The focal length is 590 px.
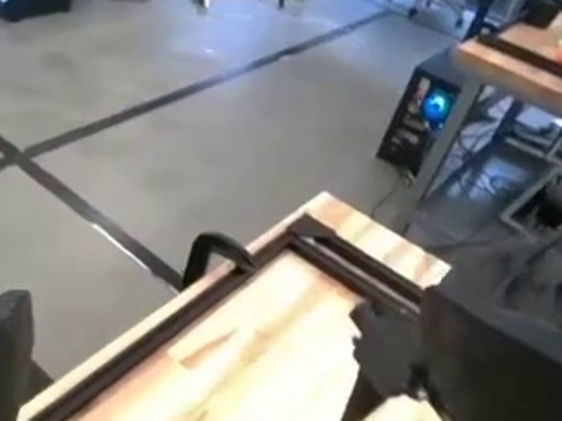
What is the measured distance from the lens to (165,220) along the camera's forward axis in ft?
7.70

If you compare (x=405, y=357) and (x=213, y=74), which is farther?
(x=213, y=74)

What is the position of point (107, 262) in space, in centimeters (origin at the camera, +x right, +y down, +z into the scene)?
(-62.7, 18.8, 206.3)

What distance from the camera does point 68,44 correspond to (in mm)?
3379

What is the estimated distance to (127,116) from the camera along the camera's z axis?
9.538 feet

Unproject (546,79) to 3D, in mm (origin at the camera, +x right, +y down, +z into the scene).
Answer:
(796, -402, 1991)

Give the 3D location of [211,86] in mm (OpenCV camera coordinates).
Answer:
(-411, -711, 3406)

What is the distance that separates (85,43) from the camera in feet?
11.26

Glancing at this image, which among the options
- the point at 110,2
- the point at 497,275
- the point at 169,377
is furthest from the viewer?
the point at 110,2

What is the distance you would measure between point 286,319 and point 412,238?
5.886ft

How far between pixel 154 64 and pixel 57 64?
575 millimetres

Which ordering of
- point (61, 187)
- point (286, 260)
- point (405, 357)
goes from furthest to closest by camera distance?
point (61, 187), point (286, 260), point (405, 357)

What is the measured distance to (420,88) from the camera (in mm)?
2956

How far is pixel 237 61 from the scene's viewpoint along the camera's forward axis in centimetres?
377.5

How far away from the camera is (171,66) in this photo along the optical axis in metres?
3.47

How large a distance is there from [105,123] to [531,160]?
202.9 centimetres

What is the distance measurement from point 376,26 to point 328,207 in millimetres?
4209

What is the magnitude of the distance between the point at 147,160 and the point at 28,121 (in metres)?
0.60

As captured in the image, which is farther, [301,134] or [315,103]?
[315,103]

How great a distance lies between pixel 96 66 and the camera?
10.612ft

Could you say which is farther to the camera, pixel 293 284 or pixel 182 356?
pixel 293 284

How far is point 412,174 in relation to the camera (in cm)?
312.1

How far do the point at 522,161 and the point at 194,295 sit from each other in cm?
255.0
